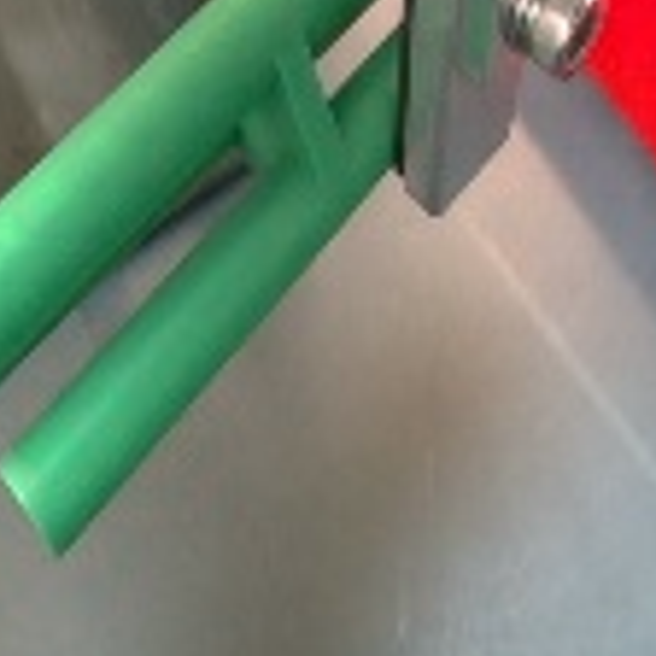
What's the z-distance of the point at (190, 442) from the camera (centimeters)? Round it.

Around 26 centimeters.

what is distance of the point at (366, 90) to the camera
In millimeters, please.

It's 132 millimeters away.

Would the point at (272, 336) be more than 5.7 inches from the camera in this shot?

yep

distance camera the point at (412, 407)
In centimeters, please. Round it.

Approximately 26 centimeters.

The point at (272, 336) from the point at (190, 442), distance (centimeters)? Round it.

Around 3 centimeters, point to point.

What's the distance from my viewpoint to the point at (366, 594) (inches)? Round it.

The camera is 9 inches from the point at (366, 594).

